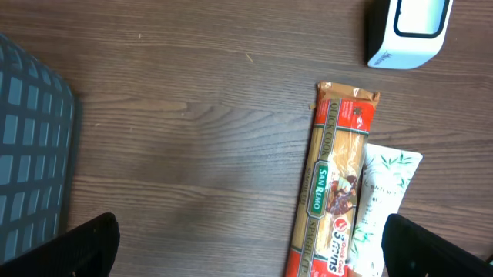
Right now, the white tube is 33.8cm from the gripper tips.
